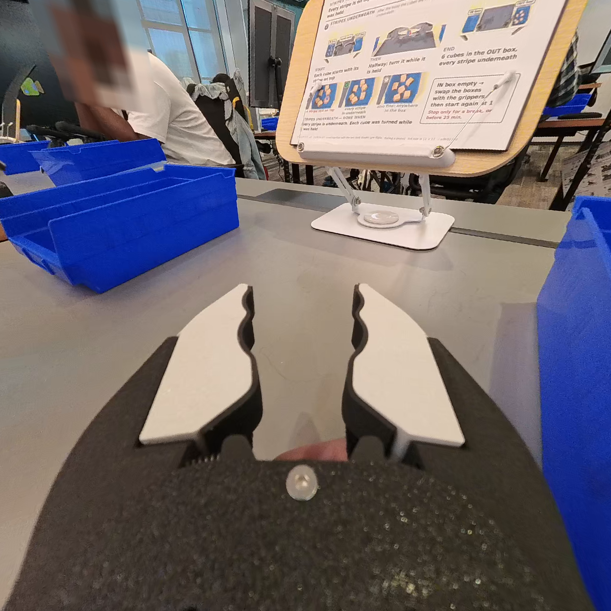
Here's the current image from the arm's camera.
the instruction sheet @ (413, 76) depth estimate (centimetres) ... 30.4
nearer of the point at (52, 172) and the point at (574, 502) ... point at (574, 502)
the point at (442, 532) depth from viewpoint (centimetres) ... 4.3
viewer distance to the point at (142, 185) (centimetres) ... 51.4
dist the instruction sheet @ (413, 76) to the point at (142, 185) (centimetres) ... 50.1
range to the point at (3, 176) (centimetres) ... 110.7
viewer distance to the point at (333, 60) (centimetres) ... 35.9
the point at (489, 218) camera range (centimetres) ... 46.1
